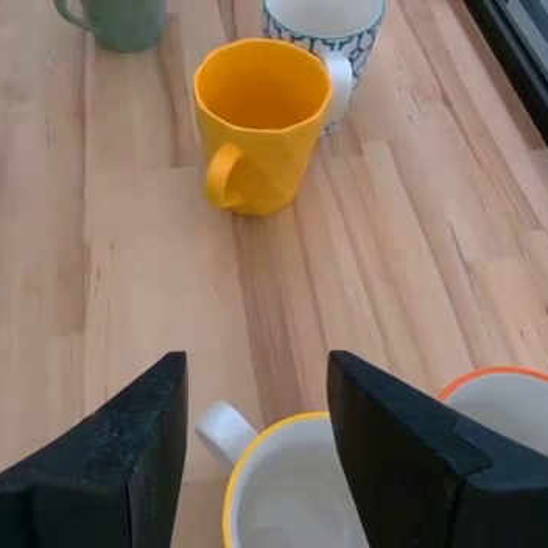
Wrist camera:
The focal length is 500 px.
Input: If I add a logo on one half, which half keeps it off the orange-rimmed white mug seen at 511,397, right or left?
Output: left
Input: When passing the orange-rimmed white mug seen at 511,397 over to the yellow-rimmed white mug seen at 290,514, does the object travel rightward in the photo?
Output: no
